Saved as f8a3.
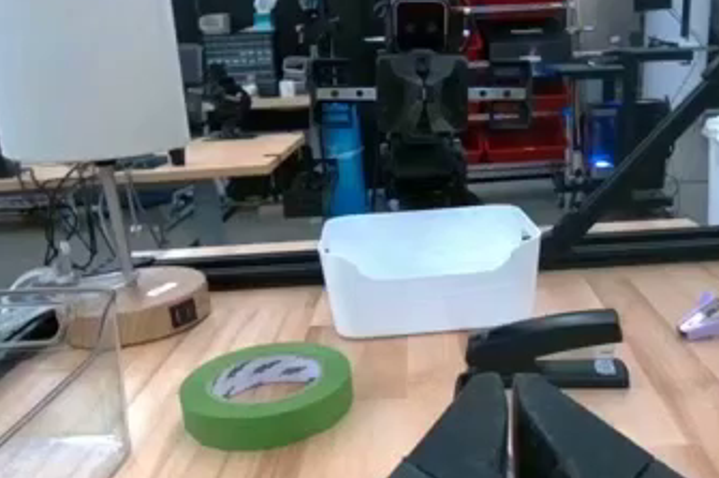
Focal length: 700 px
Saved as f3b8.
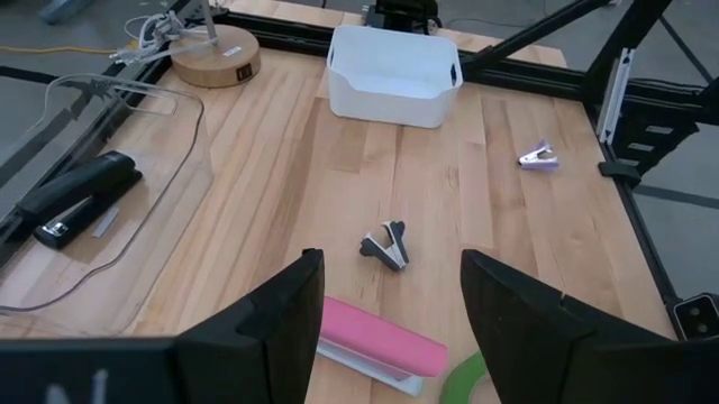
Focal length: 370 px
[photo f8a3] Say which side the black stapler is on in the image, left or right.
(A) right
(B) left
A
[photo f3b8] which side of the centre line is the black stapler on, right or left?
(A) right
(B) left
B
